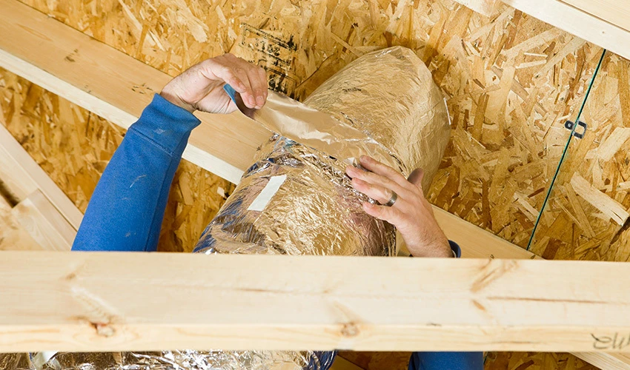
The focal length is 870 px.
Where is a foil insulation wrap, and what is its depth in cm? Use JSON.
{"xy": [297, 209], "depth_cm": 116.1}
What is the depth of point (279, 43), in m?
1.619
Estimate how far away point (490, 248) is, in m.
1.572
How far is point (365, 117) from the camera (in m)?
1.288
